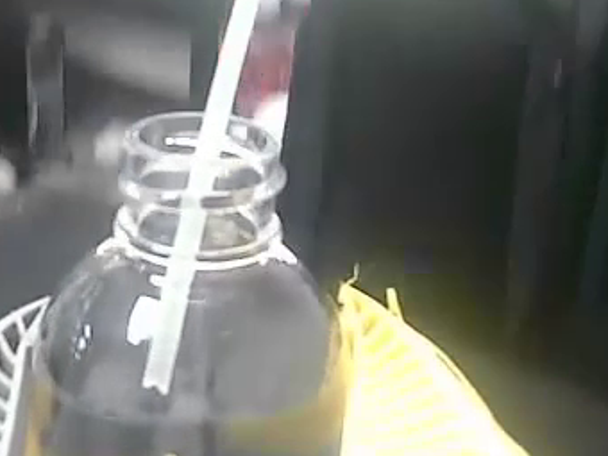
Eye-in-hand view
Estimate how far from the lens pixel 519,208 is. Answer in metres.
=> The camera is 0.656 m from pixel 519,208.
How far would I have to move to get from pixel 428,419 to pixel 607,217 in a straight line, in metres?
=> About 0.576 m.
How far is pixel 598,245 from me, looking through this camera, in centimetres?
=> Around 65.1 cm.
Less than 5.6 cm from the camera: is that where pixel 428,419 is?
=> No.
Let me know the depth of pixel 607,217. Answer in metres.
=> Maybe 0.641 m.
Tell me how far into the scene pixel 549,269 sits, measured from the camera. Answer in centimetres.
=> Pixel 549,269 sits about 66.9 cm away.
